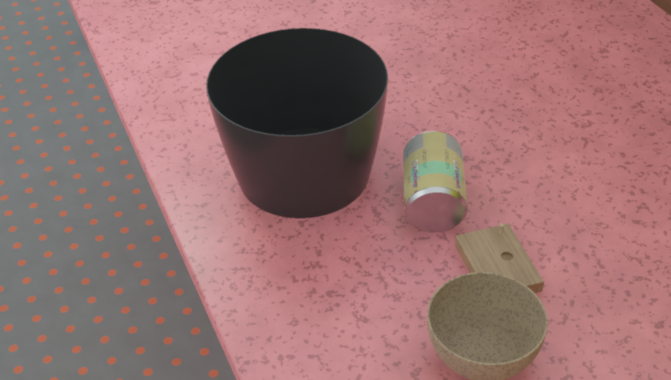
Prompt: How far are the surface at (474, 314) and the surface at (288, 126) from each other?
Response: 0.397 m

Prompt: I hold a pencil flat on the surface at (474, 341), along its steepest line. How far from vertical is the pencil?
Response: 90°

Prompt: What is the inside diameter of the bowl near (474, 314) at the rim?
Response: 0.117 m

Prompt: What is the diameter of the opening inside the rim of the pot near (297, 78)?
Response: 0.213 m

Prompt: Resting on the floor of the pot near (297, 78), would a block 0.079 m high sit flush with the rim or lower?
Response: yes

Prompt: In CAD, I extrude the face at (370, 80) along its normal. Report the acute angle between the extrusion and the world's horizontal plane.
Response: 7°

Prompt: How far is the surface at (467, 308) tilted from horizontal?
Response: 58°

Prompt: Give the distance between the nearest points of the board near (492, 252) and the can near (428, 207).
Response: 0.015 m

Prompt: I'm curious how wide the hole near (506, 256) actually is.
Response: 0.014 m

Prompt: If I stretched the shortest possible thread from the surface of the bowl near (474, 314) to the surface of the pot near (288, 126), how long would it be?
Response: 0.194 m

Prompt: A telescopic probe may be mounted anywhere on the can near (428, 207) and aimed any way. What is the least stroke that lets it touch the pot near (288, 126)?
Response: 0.034 m

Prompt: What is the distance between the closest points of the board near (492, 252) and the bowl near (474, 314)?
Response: 0.015 m

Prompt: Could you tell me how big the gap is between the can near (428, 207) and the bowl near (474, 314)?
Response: 0.114 m

